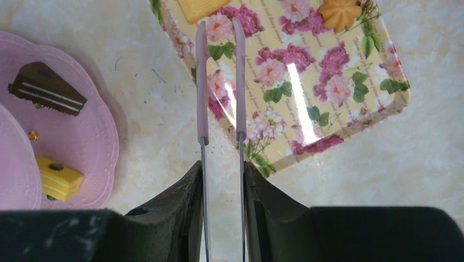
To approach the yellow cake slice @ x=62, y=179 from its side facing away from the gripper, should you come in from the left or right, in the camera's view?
left
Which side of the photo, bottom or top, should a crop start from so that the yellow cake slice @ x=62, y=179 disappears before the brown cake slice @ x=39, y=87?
bottom
